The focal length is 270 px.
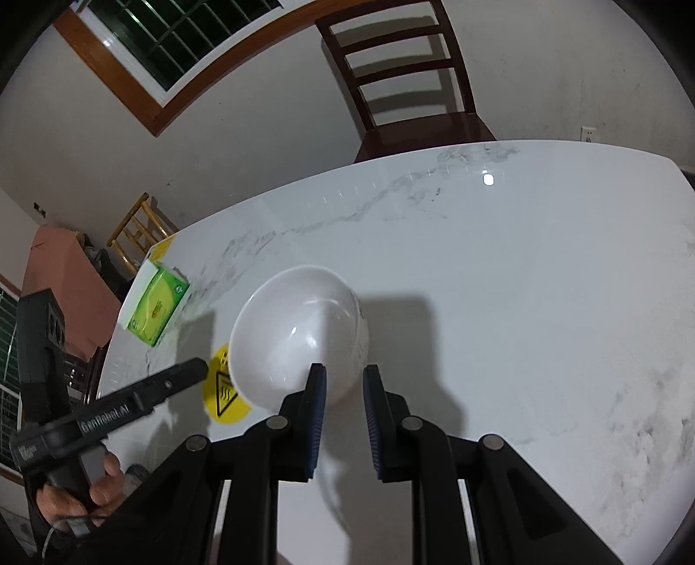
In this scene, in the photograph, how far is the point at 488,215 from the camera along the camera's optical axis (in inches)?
9.01

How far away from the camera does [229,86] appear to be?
0.652 metres

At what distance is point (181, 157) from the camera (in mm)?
923

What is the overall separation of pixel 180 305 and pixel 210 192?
3.144 feet

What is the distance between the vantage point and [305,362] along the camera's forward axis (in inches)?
8.92

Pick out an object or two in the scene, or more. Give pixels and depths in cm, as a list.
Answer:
- bench (521, 283): 18.6 cm

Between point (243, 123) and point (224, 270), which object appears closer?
point (224, 270)

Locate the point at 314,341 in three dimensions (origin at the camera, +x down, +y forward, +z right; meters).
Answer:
(0.035, 0.231, -0.025)

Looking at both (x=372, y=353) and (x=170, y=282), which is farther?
(x=170, y=282)

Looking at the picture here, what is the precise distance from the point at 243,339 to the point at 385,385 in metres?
0.123

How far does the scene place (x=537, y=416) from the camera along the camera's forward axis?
0.137 metres

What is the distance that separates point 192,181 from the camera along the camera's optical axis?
1.049m

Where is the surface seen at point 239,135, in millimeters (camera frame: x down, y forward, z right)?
(-649, 846, -404)

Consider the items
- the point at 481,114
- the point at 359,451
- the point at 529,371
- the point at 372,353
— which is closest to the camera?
the point at 529,371

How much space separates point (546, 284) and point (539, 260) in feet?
0.084

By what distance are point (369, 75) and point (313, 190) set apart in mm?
513

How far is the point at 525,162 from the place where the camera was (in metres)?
0.236

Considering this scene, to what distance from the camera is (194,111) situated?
727 mm
